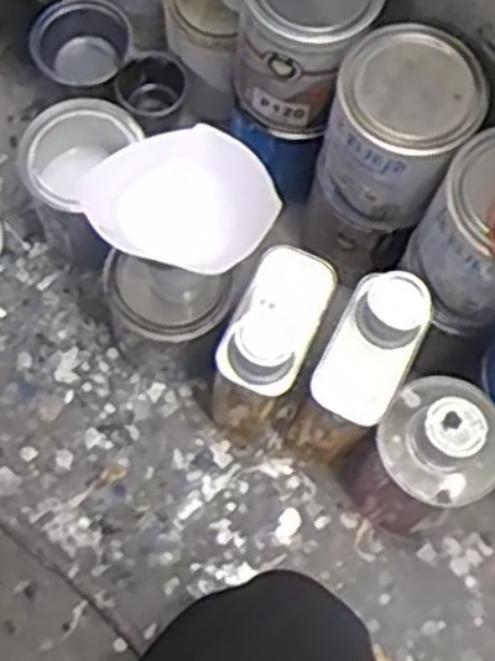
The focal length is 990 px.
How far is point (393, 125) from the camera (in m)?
0.72
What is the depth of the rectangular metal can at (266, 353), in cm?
81.4
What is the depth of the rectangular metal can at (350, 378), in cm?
80.6
